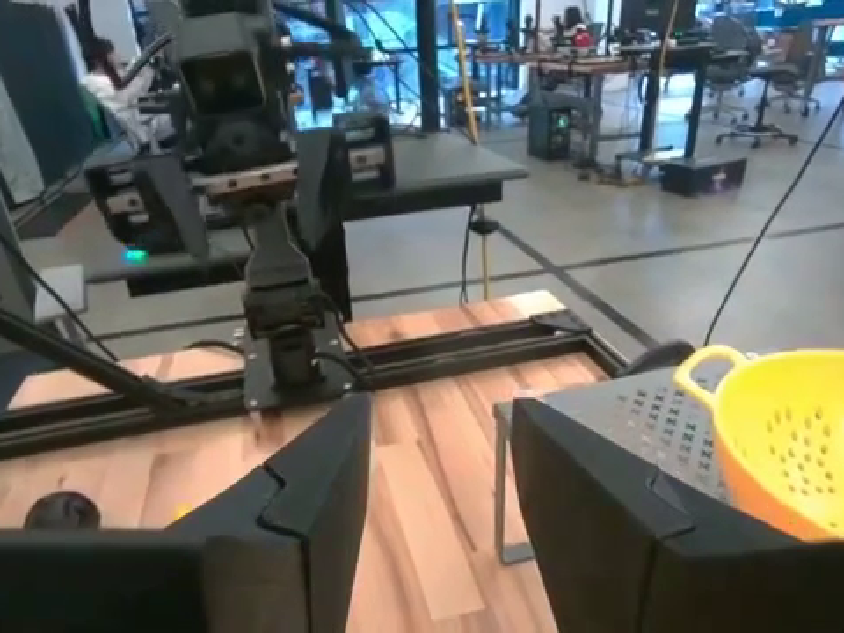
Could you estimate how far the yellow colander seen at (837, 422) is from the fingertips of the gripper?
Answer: 296 mm
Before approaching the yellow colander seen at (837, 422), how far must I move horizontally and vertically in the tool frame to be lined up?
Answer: right by 223 mm, then down by 101 mm
